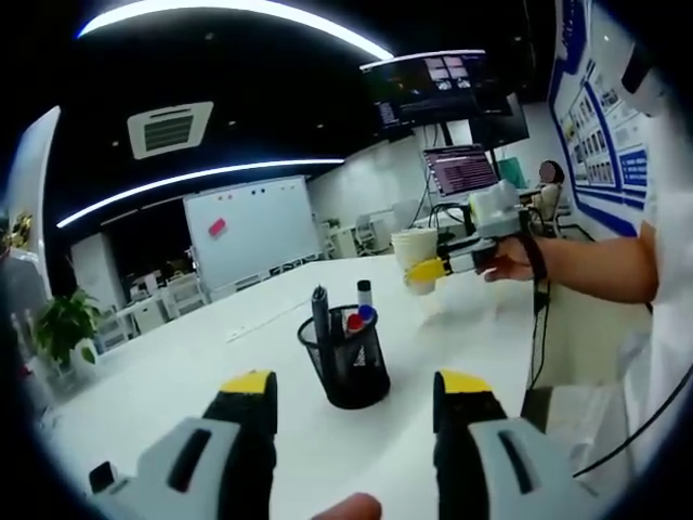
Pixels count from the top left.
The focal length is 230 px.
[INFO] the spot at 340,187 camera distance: 5.866 m
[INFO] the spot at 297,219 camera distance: 1.559 m
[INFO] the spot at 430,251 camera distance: 0.319 m
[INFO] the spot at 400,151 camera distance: 4.783 m
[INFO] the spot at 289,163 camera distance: 4.506 m
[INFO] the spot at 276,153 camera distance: 4.163 m
